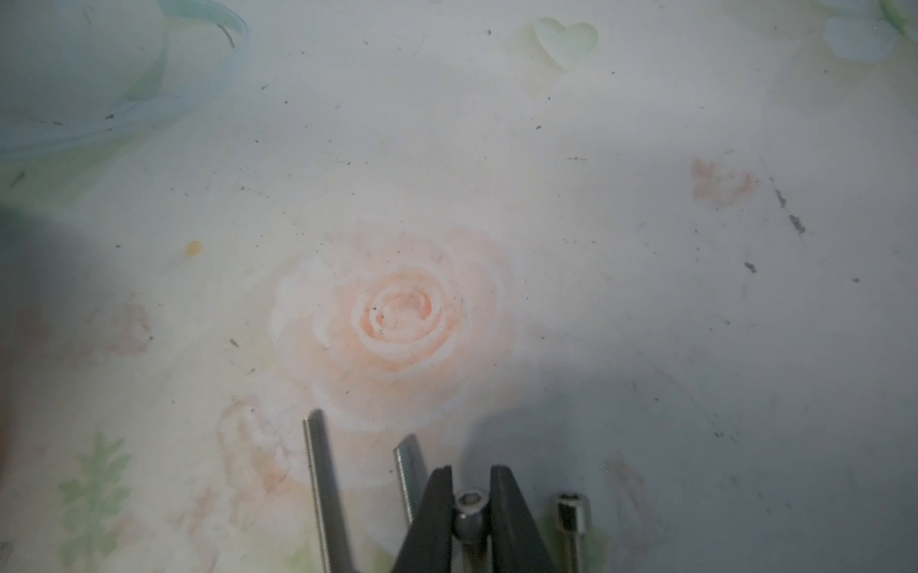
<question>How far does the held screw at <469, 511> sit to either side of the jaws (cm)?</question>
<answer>In the left-right direction, the held screw at <469, 511> is displaced from the claw by 0.1 centimeters to the right.</answer>
